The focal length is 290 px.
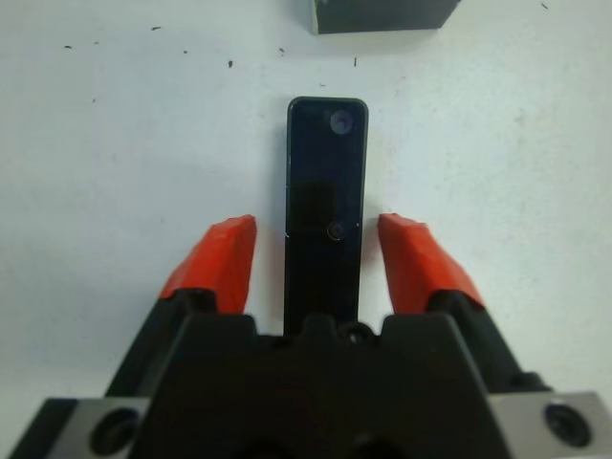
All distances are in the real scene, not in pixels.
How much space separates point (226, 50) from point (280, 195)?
5.6cm

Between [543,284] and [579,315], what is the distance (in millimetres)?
23

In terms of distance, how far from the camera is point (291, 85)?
106 millimetres

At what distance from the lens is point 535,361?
4.85 inches

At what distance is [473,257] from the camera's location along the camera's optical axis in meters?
0.116

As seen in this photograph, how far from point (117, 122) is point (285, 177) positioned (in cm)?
6.7

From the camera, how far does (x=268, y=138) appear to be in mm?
109

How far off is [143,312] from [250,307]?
0.044 metres

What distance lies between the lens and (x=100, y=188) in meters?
0.111

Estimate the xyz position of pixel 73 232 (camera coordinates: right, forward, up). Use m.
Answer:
(-0.097, 0.113, 0.006)

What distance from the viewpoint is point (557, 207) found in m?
0.114

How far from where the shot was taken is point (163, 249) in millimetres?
114

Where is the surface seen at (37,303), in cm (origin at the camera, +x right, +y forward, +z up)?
(-11.6, 11.7, -2.3)

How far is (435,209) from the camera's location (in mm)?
113

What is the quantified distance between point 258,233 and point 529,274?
113 millimetres

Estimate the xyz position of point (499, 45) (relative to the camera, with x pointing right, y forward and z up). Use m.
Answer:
(0.069, 0.105, 0.076)

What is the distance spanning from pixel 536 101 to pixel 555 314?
8.7 centimetres

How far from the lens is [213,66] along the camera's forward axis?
105 mm
